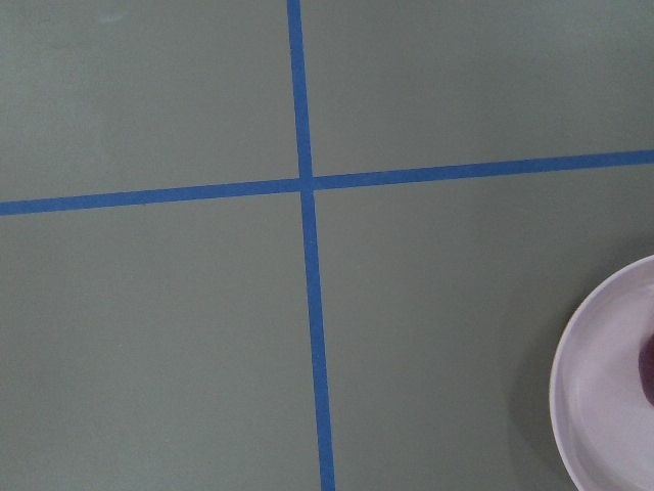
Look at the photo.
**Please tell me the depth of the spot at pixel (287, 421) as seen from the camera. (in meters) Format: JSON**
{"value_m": 0.342}

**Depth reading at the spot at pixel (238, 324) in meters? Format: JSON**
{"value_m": 0.347}

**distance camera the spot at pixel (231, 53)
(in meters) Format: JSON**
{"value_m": 0.358}

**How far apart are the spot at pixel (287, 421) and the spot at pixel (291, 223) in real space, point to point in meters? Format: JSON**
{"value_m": 0.144}

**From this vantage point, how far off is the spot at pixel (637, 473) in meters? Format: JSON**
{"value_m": 0.324}

